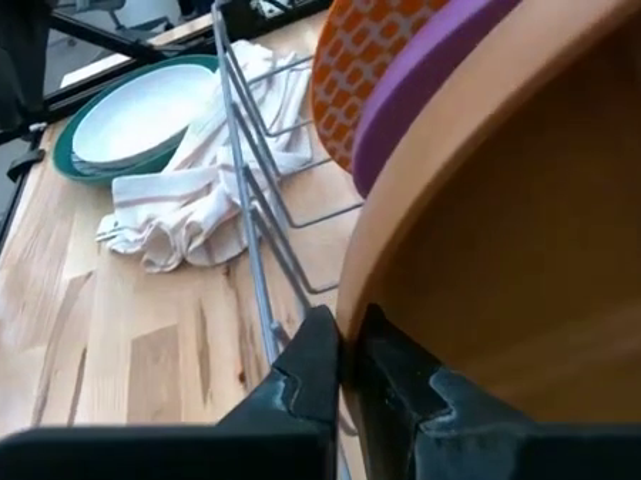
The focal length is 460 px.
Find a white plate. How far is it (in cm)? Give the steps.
Location: (147, 111)
Edge pixels: (77, 155), (210, 71)
Apparent size = √((210 - 77)² + (155 - 71)²) = 157 px
True size ≈ 19.4 cm
Depth = focal length × true size / apparent size = 460 × 19.4 / 157 = 56.8 cm
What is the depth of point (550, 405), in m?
0.13
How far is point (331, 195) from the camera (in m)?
0.43
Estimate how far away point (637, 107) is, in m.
0.10
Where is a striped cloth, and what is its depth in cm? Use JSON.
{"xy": [175, 225], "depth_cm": 38.9}
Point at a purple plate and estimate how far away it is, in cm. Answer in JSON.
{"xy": [455, 30], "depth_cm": 16.3}
